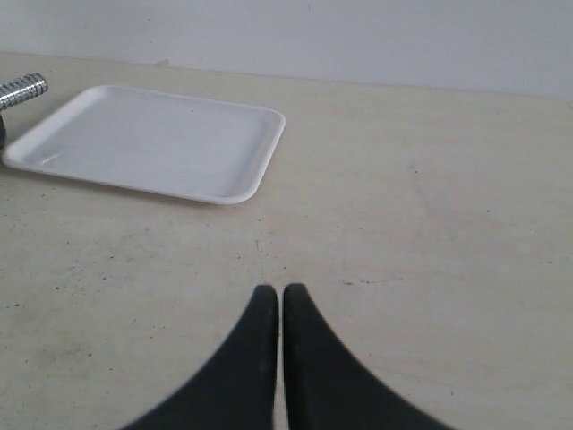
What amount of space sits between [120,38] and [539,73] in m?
0.597

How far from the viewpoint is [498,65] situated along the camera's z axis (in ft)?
2.024

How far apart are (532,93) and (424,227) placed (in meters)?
0.376

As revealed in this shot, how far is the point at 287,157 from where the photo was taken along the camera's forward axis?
0.482 m

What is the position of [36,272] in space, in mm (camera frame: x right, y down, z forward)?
(-185, 57, 332)

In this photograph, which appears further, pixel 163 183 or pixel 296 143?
pixel 296 143

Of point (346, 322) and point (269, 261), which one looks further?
point (269, 261)

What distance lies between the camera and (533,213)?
0.422m

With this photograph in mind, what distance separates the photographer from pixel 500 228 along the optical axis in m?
0.401

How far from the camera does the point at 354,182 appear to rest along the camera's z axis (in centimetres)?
44.9

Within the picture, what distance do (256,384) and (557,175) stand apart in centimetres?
50.9

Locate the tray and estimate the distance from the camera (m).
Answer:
[260,171], 0.449 m

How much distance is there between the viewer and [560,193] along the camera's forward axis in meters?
0.452

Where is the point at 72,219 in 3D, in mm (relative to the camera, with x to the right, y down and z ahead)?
(-183, 20, 382)

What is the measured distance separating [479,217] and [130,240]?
31.3cm

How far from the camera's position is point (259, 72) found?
0.660 metres

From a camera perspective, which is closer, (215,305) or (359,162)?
(215,305)

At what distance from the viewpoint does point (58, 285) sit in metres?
0.323
